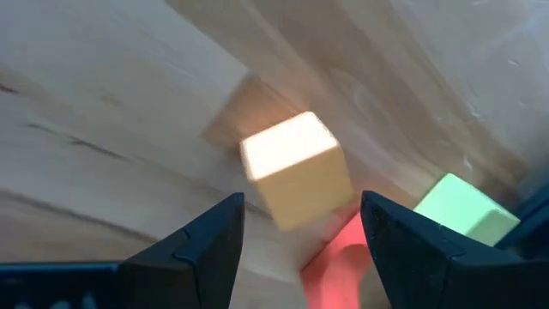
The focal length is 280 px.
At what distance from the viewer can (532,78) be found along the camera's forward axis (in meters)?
0.14

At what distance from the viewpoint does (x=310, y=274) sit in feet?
0.55

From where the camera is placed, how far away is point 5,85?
0.288 feet

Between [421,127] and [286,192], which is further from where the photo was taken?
[421,127]

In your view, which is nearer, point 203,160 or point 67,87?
point 67,87

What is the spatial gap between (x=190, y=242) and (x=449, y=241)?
62mm

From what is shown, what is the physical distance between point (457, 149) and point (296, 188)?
0.353ft

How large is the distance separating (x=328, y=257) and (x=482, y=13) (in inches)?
5.40

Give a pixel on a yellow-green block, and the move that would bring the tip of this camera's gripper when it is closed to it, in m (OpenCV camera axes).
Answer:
(464,210), offset (0.086, 0.011, 0.035)

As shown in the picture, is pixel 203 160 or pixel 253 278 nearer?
pixel 203 160

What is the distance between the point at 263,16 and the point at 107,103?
0.06 metres

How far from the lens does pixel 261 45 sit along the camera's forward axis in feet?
0.33

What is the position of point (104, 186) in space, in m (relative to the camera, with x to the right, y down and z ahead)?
(-0.072, 0.013, 0.114)

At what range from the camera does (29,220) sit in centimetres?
11.3

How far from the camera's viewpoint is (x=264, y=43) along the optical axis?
10.0 cm

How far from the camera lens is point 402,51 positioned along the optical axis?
4.50 inches

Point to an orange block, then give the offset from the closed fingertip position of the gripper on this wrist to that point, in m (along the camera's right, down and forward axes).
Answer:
(295,182), offset (-0.005, -0.009, -0.013)

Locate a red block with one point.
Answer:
(344, 263)

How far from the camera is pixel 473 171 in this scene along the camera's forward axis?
16.4 centimetres

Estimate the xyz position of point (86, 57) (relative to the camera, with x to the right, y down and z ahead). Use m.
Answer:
(-0.063, -0.031, 0.089)
